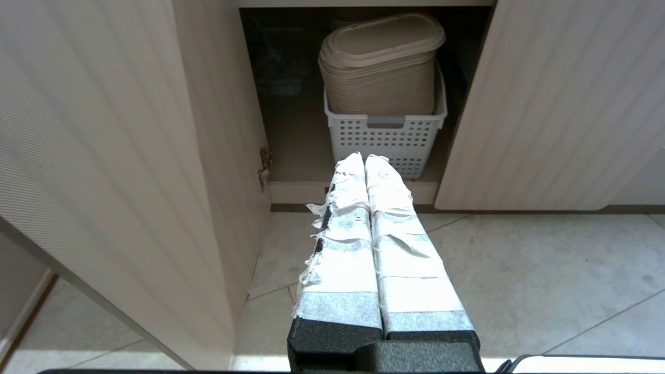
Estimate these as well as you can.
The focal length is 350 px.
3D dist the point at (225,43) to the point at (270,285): 51.0 centimetres.
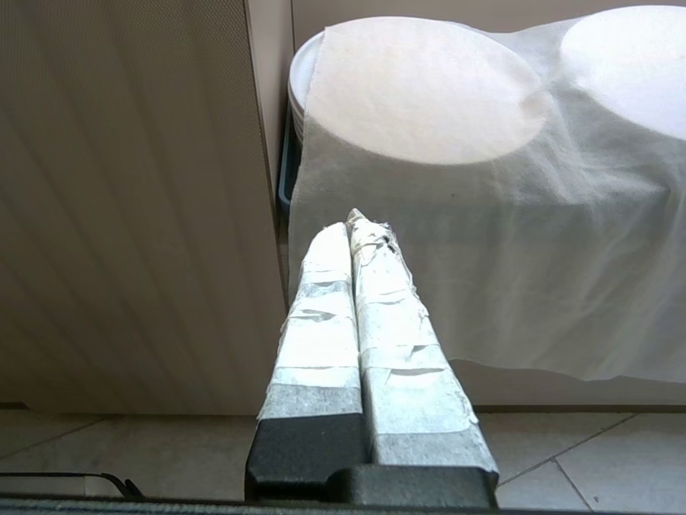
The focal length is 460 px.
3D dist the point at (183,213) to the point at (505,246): 26.9 centimetres.
